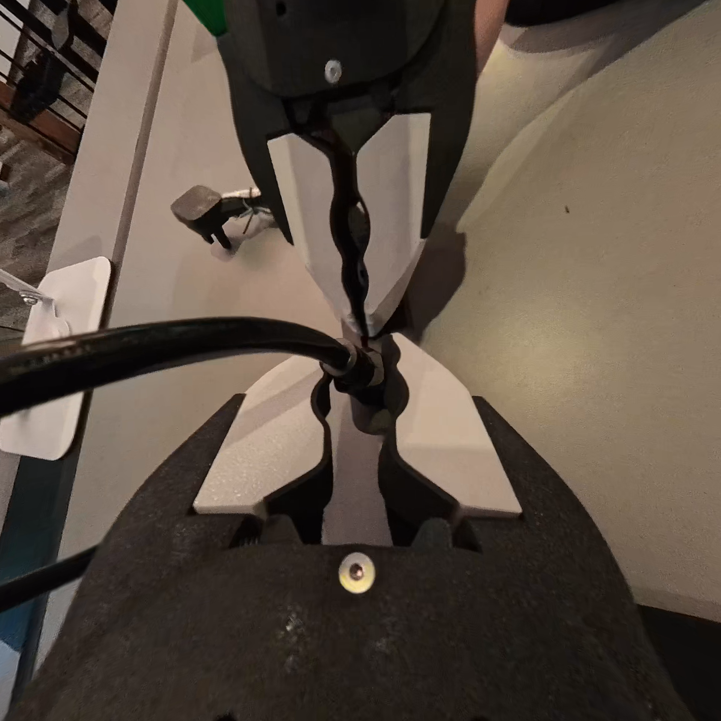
Calculate the distance from the white rounded plate near [81, 296] to the surface at [177, 401].
A) 0.046 meters B) 0.222 meters C) 0.101 meters
B
Give me the direct distance from the surface at [261, 436] to the surface at [403, 2].
A) 0.043 meters B) 0.025 meters C) 0.076 meters D) 0.132 meters
D
How long would a straight line from the surface at [276, 408] to the surface at [189, 511] be?
A) 0.055 meters B) 0.091 meters C) 0.033 meters D) 0.153 meters
C
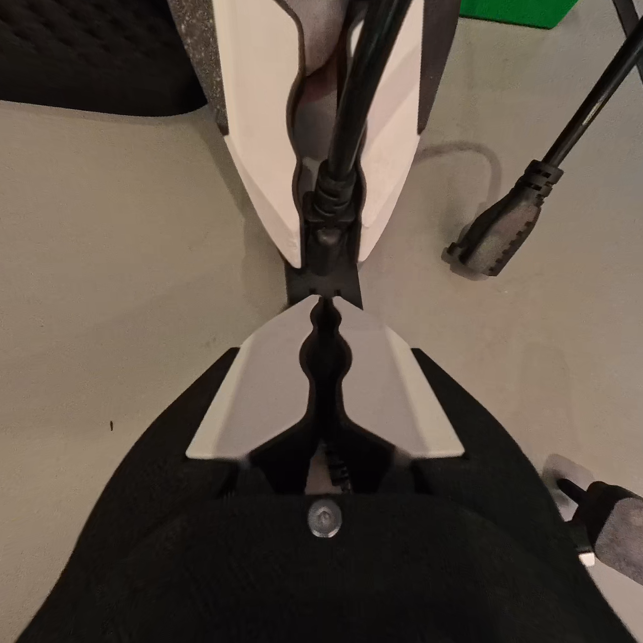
Calculate the distance from the dark plug near [630, 531] to the surface at [389, 74].
A) 0.050 meters B) 0.217 meters C) 0.104 meters D) 0.451 meters
B
Give me the direct distance from the surface at [171, 375] to the surface at [572, 124].
A) 0.056 meters B) 0.027 meters C) 0.237 meters D) 0.116 meters
C
How long would a straight line from the surface at [427, 178] to the surface at [313, 33] be?
A) 0.080 meters B) 0.053 meters C) 0.121 meters
C
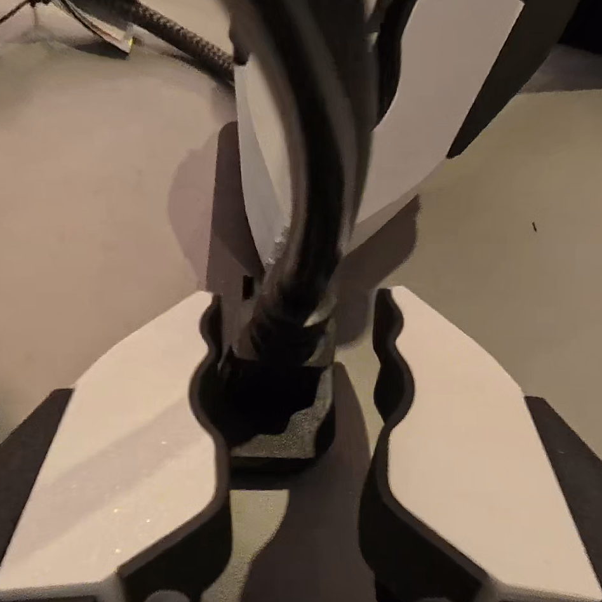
Calculate the distance from the surface at [143, 166] to the surface at [14, 118].
A) 0.051 meters B) 0.009 meters C) 0.016 meters D) 0.029 meters
A
Give me the direct distance from the surface at [375, 494] to the surface at [508, 511].
A) 0.019 meters B) 0.037 meters
A
How long would a straight line from the surface at [538, 317] to the surface at [0, 566] be?
A) 0.120 meters B) 0.293 meters C) 0.077 meters D) 0.187 meters
D
